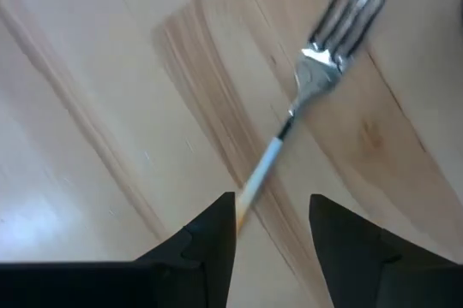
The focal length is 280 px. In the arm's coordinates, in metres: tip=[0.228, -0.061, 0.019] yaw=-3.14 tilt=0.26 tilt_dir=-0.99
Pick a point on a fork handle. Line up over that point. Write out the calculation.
Fork handle: at (263, 167)
Going straight down, the gripper lands at: (277, 187)
Offset right in the picture ≈ -0.007 m
Offset up in the picture ≈ 0.010 m
Picture right, in the arm's axes = (cos(yaw), sin(yaw)) = (cos(-3.14), sin(-3.14)) = (-1.000, -0.002)
Picture up, in the arm's axes = (-sin(yaw), cos(yaw)) = (0.002, -1.000)
Move = offset right × picture right + offset up × picture up = -0.007 × (-1.000, -0.002) + 0.010 × (0.002, -1.000) = (0.007, -0.010) m
Goal = tip + move = (0.228, -0.061) + (0.007, -0.010) = (0.235, -0.071) m
Distance to move = √(0.007² + (-0.010)²) = 0.012 m
Lined up before moving (within 0.02 m)? 0.012 < 0.02, so yes
